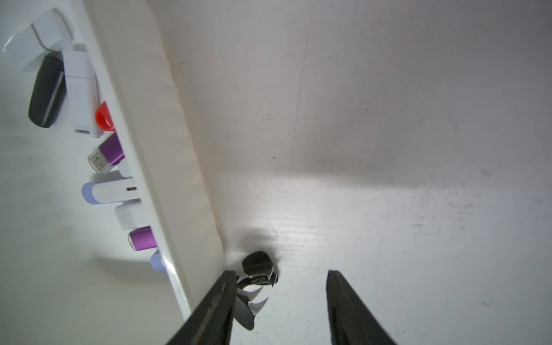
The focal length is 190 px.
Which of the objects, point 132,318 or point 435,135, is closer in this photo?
point 435,135

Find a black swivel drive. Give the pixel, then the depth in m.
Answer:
(259, 266), 0.155 m

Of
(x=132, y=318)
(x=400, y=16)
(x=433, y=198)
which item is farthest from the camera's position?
(x=132, y=318)

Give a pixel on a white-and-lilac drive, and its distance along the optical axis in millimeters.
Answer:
(109, 191), 154 millimeters

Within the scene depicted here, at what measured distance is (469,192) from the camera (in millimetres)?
127

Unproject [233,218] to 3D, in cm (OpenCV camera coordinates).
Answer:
(-3.3, 3.4, 15.4)

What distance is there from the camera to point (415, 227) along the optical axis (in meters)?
0.137

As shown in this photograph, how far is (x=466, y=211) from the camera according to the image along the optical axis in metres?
0.130

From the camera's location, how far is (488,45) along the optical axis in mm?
108

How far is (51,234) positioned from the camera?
18.2cm

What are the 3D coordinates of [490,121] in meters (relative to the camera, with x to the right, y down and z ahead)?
(0.130, -0.028, 0.116)

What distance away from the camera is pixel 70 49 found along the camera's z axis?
0.139 m

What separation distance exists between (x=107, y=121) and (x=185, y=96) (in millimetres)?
62

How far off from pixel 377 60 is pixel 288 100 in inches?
2.25

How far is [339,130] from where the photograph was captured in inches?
5.07

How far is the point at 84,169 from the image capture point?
0.516ft

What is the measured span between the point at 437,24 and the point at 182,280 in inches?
7.75

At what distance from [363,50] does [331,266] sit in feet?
0.468

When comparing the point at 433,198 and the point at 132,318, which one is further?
the point at 132,318
